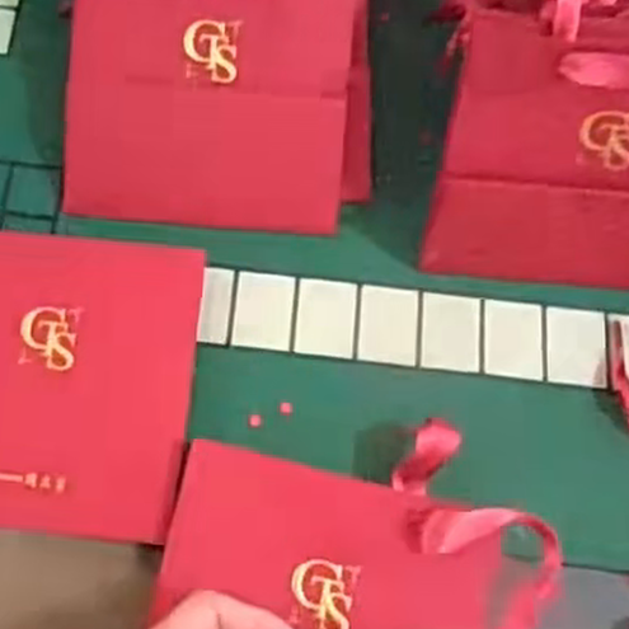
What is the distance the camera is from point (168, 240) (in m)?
0.488

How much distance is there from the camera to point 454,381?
1.596 feet

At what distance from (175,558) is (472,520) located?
0.419 ft

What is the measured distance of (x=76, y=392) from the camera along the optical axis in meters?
0.451

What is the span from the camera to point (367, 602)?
0.428 m

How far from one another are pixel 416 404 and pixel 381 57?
0.683 feet

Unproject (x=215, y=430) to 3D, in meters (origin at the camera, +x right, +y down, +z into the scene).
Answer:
(-0.046, 0.054, 0.455)

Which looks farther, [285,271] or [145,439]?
[285,271]

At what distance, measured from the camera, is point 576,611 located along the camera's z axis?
470 mm

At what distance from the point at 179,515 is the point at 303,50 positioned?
0.762 feet

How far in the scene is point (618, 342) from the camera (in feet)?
1.621

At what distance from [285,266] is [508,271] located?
11.1cm

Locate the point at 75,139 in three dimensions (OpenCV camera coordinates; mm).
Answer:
(-120, -88, 479)

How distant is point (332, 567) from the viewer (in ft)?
1.413

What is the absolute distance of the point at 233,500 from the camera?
43.1 cm

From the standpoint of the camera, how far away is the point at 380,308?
491mm

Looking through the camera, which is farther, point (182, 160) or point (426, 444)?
point (182, 160)

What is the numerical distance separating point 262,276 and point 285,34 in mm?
121

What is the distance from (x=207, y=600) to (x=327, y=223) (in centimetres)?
20.1

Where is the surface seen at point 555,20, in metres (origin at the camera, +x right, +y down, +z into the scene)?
(0.100, -0.122, 0.408)

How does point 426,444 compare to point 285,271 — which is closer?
point 426,444
